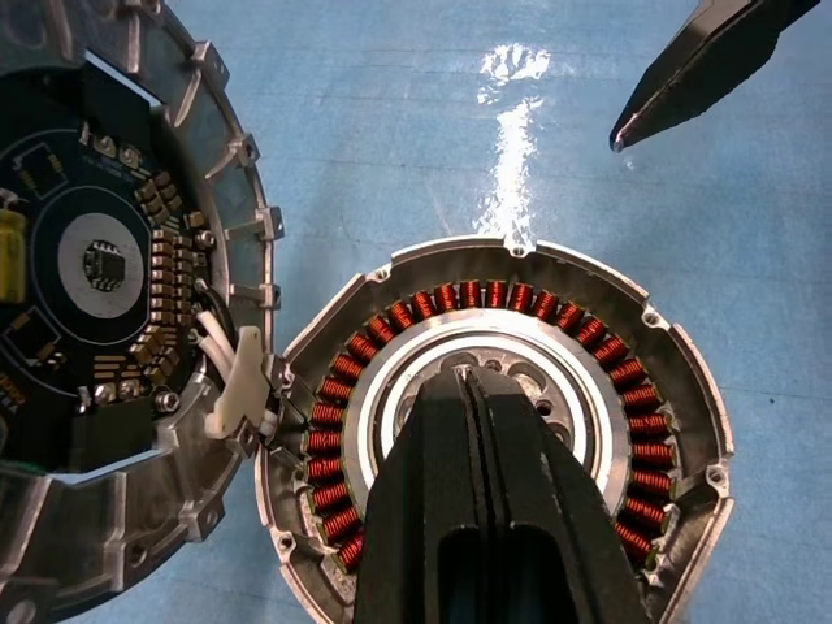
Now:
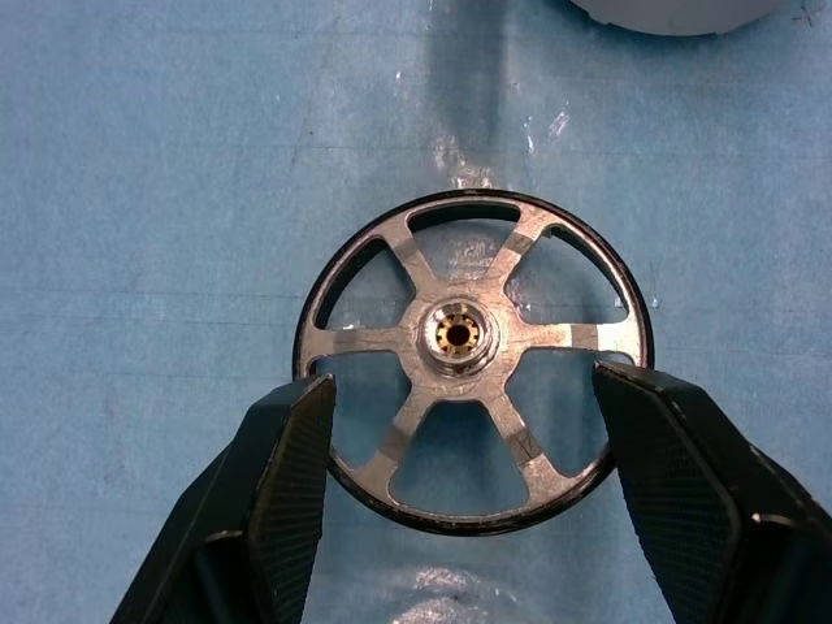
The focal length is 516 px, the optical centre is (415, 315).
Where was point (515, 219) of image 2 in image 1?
moved
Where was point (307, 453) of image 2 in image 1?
on the gripper
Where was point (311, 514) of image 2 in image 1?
on the gripper
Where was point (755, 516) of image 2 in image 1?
on the gripper
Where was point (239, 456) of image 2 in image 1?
on the gripper
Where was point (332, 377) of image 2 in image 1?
on the gripper
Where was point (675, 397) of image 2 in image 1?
on the gripper
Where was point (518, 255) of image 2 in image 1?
moved
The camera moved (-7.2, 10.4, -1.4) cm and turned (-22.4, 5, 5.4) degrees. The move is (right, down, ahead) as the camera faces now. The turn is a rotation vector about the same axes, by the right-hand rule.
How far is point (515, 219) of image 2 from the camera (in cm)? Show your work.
Same point in image 1: it moved, so can't triangulate
Depth ≈ 13.4 cm
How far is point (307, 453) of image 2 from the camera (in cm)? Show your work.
Same point in image 1: it moves with the camera, so can't triangulate
Depth ≈ 8.6 cm
